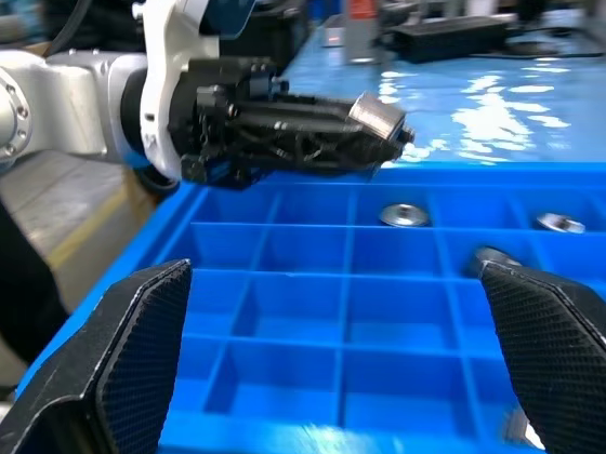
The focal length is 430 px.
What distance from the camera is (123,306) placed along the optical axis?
2.83 inches

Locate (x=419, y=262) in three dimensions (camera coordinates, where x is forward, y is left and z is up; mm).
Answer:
(272, -74, -23)

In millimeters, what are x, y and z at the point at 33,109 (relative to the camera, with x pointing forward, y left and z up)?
(214, 139, 61)

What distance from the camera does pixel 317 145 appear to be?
0.581 feet

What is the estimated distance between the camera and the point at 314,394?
0.675 ft

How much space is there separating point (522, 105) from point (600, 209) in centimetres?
33.3

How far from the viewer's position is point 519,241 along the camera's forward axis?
26.1 centimetres

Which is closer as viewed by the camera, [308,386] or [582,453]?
[582,453]

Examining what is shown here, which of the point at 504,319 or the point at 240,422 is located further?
the point at 240,422

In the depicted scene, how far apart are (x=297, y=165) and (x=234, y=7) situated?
0.283 feet

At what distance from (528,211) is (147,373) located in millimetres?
297

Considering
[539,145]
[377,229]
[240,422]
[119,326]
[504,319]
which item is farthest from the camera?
[539,145]

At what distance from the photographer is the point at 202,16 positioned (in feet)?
0.617

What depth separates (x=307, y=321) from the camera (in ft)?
0.808

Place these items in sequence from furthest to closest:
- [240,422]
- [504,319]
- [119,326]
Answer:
[240,422]
[504,319]
[119,326]

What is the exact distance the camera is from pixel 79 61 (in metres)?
0.215

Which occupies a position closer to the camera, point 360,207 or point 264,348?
point 264,348

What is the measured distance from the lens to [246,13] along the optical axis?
0.213 metres

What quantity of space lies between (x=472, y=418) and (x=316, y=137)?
0.134 m

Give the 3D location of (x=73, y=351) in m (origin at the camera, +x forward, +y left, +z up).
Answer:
(0.063, 0.035, -0.019)

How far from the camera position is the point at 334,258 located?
0.278m

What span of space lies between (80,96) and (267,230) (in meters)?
0.130

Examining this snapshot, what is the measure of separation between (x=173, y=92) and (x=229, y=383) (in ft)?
0.460
